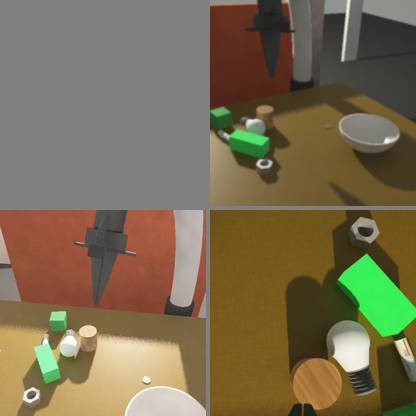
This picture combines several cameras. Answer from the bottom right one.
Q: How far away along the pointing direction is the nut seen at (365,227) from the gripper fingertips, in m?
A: 0.197 metres
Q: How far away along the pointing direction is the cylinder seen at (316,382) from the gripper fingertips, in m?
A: 0.083 metres
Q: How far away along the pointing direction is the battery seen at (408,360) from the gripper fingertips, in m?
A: 0.137 metres
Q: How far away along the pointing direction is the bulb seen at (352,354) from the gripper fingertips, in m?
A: 0.105 metres
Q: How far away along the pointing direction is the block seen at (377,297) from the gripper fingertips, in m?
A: 0.135 metres
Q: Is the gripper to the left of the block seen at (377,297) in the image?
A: Yes
